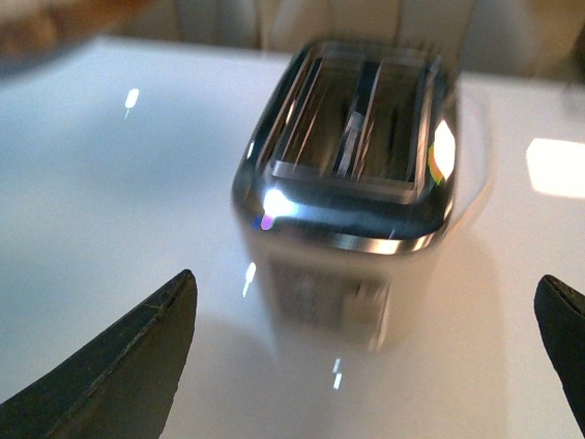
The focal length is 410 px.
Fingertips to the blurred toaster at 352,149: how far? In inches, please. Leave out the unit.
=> 7.9
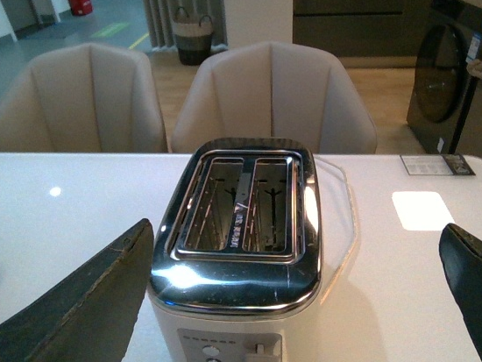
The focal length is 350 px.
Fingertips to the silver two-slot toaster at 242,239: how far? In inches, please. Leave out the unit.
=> 8.5
